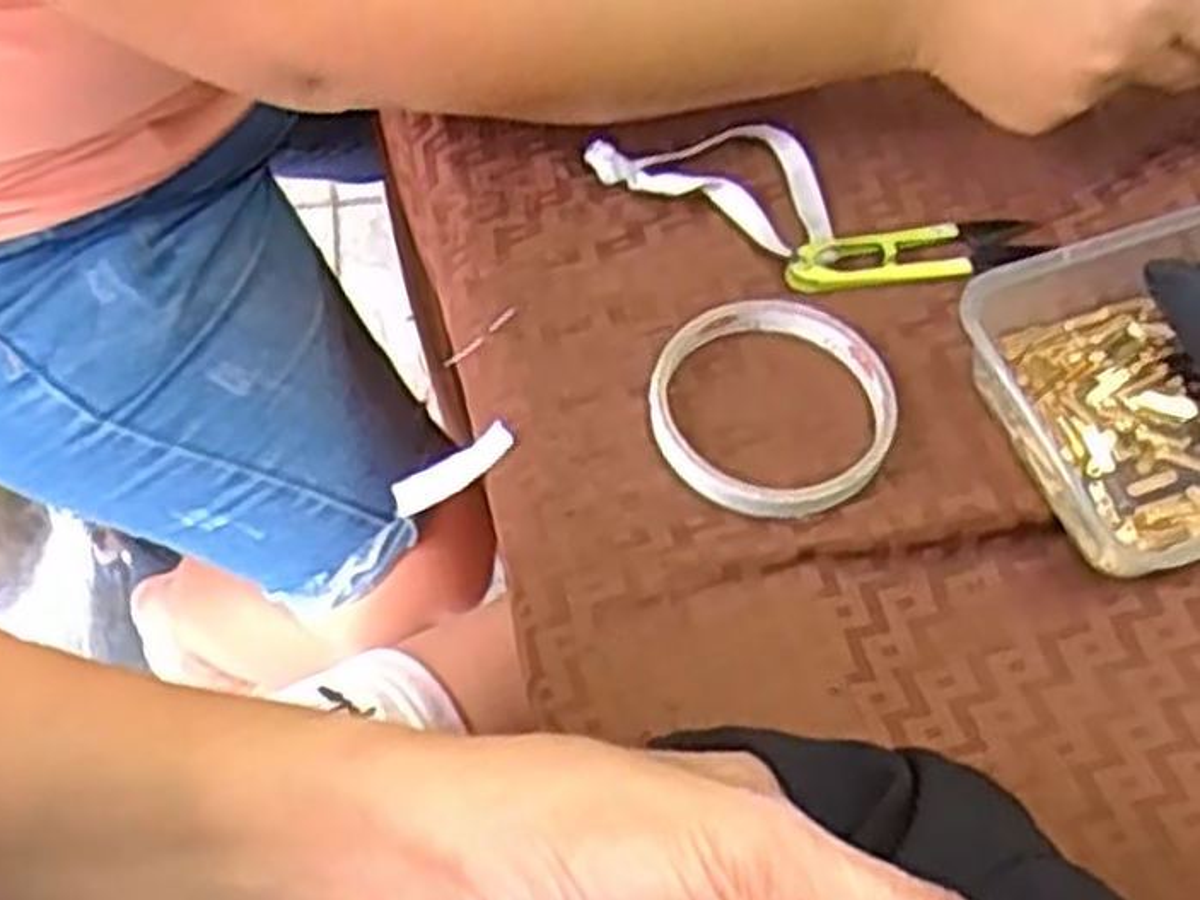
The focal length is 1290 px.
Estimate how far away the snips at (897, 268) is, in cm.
49.8
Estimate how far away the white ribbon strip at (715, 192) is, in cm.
51.6
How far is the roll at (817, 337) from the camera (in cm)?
46.4
